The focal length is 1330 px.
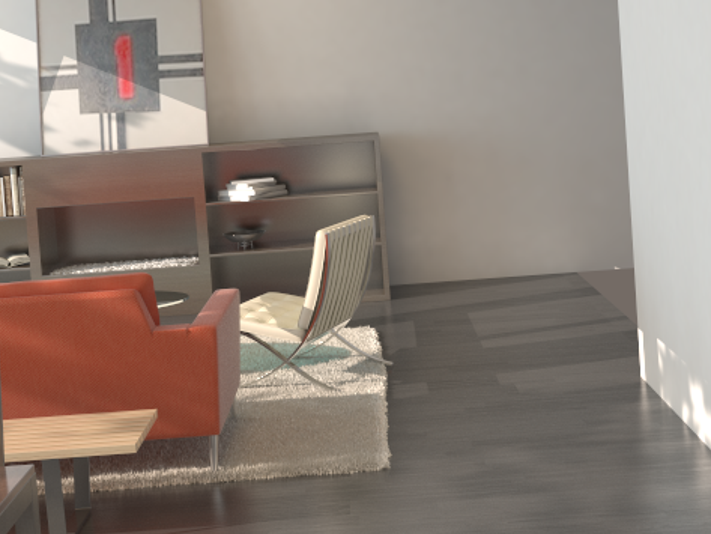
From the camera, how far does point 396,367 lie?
7227 millimetres

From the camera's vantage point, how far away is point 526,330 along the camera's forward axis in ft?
26.2

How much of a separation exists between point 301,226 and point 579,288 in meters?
2.08

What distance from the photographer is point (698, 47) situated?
4936mm

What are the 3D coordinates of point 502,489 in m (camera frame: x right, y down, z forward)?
(0.55, 0.82, 5.03)

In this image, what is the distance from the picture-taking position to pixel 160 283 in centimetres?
939

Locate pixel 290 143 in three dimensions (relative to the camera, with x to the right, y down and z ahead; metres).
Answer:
(-0.45, -0.86, 9.26)

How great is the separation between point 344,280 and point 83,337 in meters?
1.96

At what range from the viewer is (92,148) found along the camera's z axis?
377 inches

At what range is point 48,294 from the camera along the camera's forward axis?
5252 mm

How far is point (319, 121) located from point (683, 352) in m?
4.80

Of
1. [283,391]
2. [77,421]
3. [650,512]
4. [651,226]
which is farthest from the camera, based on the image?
[283,391]

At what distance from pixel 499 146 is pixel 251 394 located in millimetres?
3962

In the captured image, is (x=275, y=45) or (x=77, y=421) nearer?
(x=77, y=421)

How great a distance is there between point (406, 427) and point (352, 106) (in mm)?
4355

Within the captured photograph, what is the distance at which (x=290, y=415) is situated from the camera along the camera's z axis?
622cm

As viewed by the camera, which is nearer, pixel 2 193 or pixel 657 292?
pixel 657 292

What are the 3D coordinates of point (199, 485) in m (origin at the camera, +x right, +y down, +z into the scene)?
(-0.62, 0.85, 5.38)

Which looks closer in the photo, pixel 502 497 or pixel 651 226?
pixel 502 497

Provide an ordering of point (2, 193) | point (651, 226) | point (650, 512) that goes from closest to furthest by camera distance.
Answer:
1. point (650, 512)
2. point (651, 226)
3. point (2, 193)

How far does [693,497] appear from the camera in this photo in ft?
15.7

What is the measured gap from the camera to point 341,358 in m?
7.40

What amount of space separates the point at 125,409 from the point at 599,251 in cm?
549
